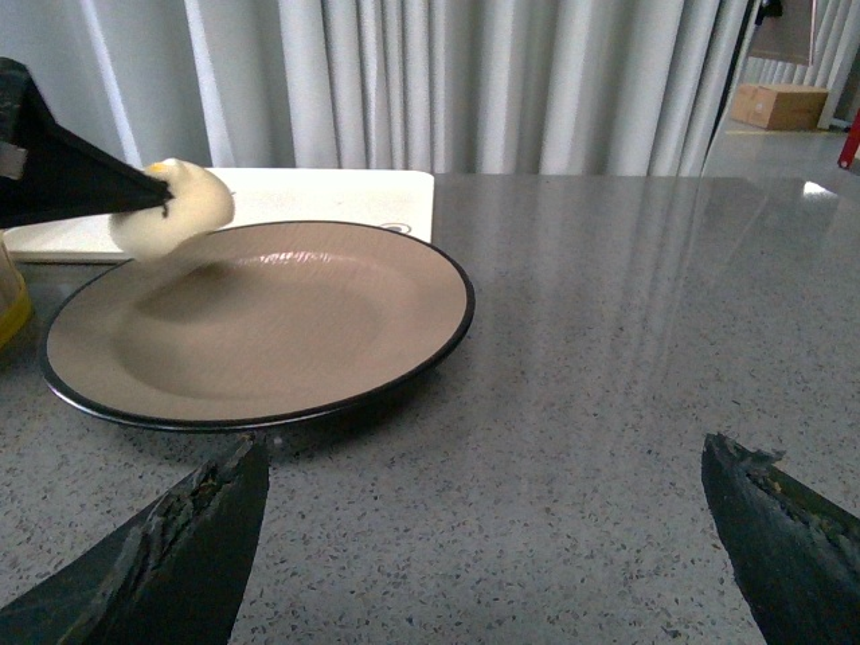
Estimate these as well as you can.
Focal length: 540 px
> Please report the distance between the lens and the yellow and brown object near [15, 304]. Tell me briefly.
The yellow and brown object near [15, 304] sits about 14.0 inches away.
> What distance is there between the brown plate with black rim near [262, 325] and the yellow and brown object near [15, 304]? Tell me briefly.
That's roughly 7.1 inches.
